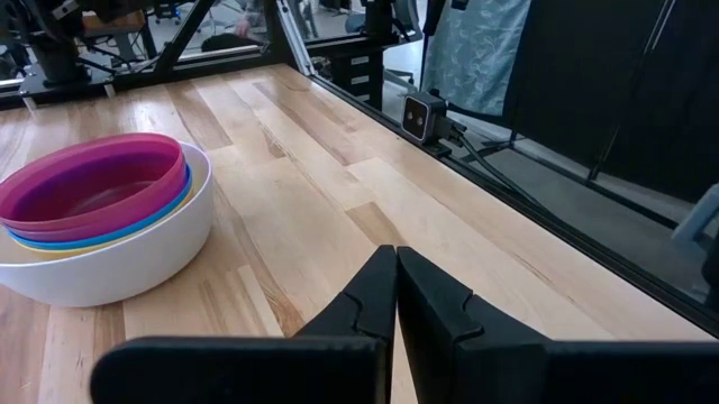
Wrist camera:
1. Would you say point x=201, y=203 or point x=294, y=165 is farther from the camera?
The more distant is point x=294, y=165.
2. Which is farther out, point x=600, y=73 or point x=443, y=37?
Probably point x=443, y=37.
3. Could you tell me how far apart point x=495, y=260 and point x=451, y=148 really are in m?
Just about 0.164 m.
4. What's the distance from my viewpoint to point x=451, y=148 in m?
About 0.405 m from the camera.
5. Distance, point x=201, y=203 to point x=600, y=73 in m?
Roughly 1.805 m.
6. Which is the far one, point x=419, y=257 or point x=495, y=260?
Probably point x=495, y=260.
7. dist point x=419, y=257 to point x=294, y=165 in m?
About 0.326 m, straight-line.
